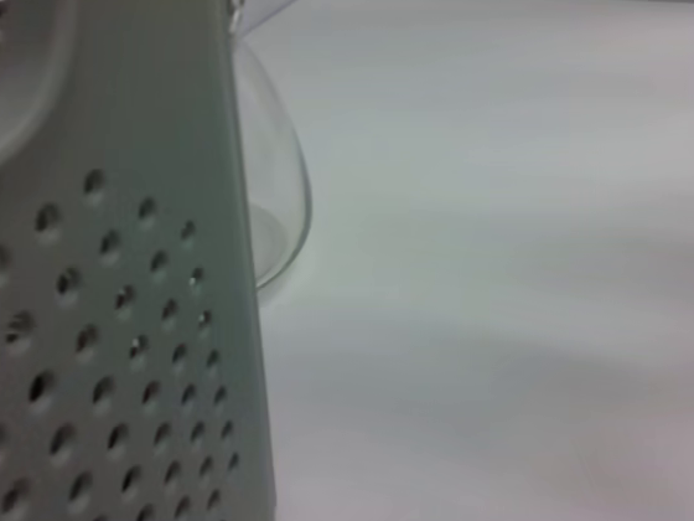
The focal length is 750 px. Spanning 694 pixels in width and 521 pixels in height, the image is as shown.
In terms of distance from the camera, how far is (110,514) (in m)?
0.124

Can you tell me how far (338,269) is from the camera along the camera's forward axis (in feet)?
1.098

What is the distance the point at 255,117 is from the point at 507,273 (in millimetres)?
125

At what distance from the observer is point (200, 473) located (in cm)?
15.4

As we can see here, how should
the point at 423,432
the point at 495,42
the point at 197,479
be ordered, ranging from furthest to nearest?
the point at 495,42 → the point at 423,432 → the point at 197,479

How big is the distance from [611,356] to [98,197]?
0.220 metres

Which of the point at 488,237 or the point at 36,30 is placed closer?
the point at 36,30

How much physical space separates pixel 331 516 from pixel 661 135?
29.8cm

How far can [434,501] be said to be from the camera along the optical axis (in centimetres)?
23.1

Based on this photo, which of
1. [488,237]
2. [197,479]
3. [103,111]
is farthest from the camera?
[488,237]

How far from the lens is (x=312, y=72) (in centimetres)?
54.0

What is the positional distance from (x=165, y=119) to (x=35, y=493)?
0.194 feet

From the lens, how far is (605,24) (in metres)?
0.581

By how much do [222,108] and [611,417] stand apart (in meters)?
0.178

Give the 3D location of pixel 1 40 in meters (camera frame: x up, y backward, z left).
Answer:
(0.025, -0.086, 0.040)

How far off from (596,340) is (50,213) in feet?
0.763

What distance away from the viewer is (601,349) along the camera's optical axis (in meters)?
0.283

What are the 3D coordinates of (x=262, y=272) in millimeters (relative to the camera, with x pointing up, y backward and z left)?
(-5, -329, 37)

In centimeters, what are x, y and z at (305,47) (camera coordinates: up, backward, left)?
(16.5, -58.4, 3.2)

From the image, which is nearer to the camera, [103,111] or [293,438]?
[103,111]

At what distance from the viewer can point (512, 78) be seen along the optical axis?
1.652ft

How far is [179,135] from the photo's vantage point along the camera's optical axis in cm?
12.6

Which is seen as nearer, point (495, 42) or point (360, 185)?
point (360, 185)
